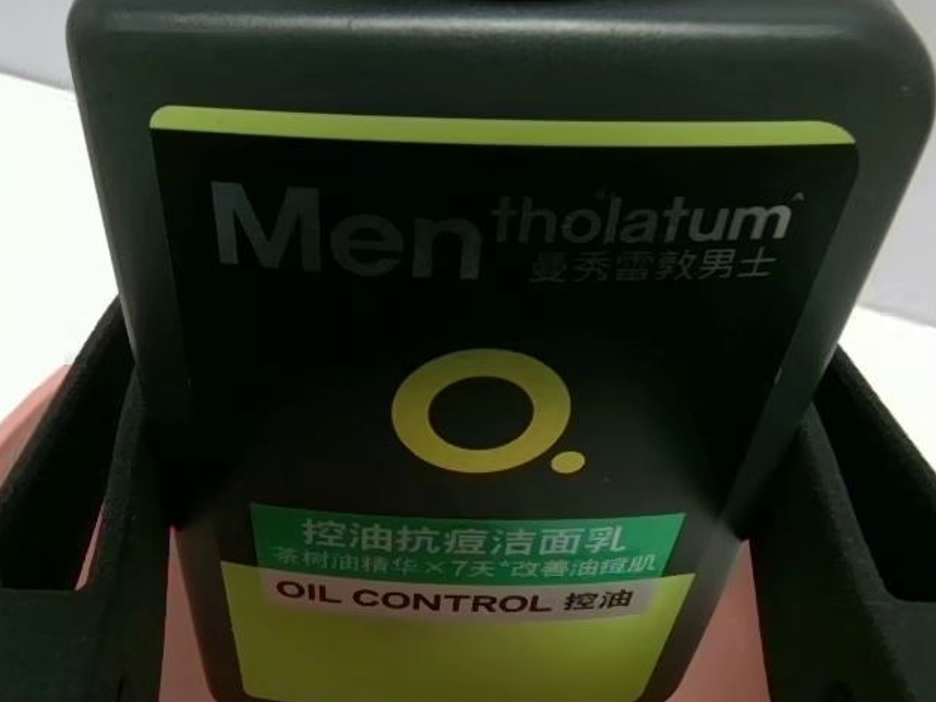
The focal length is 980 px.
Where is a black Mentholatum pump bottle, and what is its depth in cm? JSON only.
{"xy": [503, 75], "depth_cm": 6.6}
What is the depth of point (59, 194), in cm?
32.1
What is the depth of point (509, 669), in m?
0.114
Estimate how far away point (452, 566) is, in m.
0.101
